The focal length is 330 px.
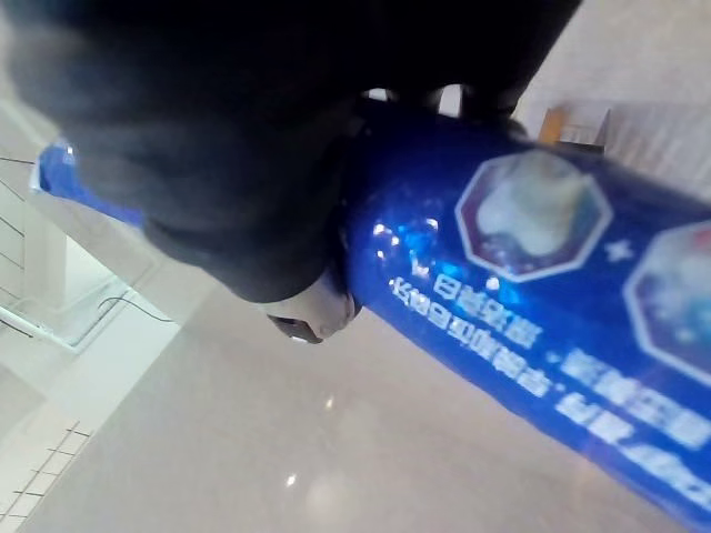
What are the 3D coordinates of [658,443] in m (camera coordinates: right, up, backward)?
(0.049, -0.026, -0.051)

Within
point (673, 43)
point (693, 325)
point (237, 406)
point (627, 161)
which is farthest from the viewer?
point (237, 406)

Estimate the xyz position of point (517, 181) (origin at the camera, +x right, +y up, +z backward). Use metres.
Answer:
(0.034, 0.020, -0.067)

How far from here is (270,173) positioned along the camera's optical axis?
60 millimetres

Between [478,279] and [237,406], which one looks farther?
[237,406]

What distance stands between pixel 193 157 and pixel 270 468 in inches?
32.04

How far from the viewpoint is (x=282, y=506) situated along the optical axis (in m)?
0.691

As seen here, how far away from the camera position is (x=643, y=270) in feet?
0.188

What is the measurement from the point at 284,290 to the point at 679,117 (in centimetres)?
36.0

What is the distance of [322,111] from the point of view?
63mm

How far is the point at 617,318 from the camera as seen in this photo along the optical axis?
5.5 centimetres

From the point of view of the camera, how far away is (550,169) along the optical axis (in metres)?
0.067

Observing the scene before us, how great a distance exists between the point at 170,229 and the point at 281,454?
0.789m

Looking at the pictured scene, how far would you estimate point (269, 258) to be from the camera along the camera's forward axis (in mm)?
70

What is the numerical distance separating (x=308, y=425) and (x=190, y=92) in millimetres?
799

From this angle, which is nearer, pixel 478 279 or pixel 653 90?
pixel 478 279

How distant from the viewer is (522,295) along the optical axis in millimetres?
60

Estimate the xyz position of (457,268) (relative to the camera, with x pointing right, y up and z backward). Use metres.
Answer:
(0.022, 0.002, -0.065)

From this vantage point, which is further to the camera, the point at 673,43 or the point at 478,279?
the point at 673,43

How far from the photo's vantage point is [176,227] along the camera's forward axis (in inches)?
2.59

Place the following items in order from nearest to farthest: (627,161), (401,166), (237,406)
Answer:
(401,166), (627,161), (237,406)
